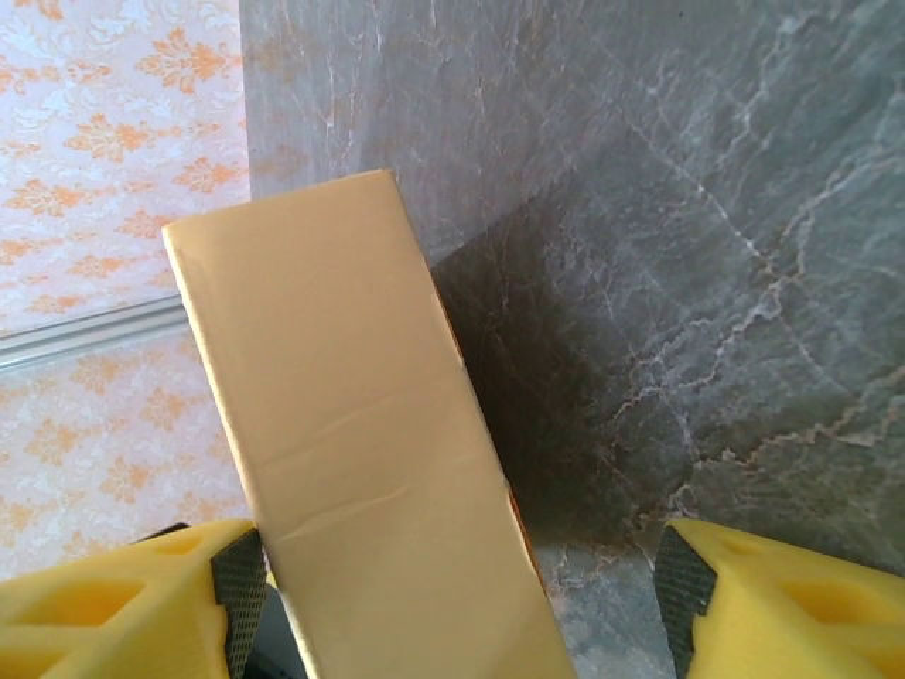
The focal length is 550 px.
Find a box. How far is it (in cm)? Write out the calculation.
Pixel: (369, 466)
Edges: (247, 494), (480, 412)
Apparent span = sqrt((480 - 247)**2 + (494 - 412)**2) = 247 px
Actual span ~ 4.1 cm
Depth = focal length * actual span / apparent span = 550 * 4.1 / 247 = 9.1 cm
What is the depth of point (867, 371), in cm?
6.6
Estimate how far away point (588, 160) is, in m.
0.099
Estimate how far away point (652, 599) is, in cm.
12.1
